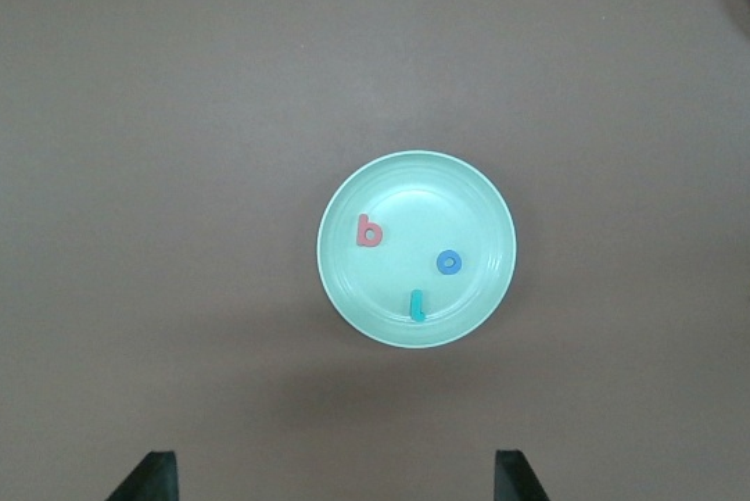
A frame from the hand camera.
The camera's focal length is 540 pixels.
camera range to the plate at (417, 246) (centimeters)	55.4
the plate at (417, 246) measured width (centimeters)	19.5
